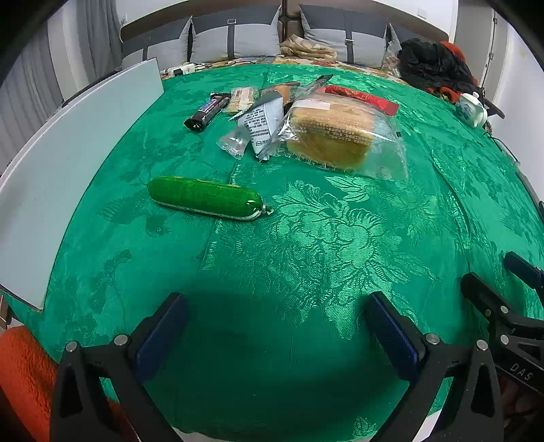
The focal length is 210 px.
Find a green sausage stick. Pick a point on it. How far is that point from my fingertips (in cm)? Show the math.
Where the fingertips would meet: pixel (274, 288), depth ≈ 13.1 cm
Green sausage stick: pixel (207, 198), depth ≈ 13.2 cm
Ahead = object depth - fingertip depth = 13.2 - 13.1 = 0.1 cm
Right of the fingertips ≈ -4.4 cm
Down from the fingertips ≈ -5.8 cm
Distance = √(ahead² + right² + down²) = √(0.1² + (-4.4)² + (-5.8)²) = 7.3 cm
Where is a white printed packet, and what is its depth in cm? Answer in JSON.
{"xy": [262, 126], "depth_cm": 15.9}
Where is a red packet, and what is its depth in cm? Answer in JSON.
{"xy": [364, 97], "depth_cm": 22.8}
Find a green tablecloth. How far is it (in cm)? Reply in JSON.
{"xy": [340, 238], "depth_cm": 13.3}
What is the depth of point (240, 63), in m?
0.788
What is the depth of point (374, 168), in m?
0.157
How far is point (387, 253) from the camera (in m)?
0.126
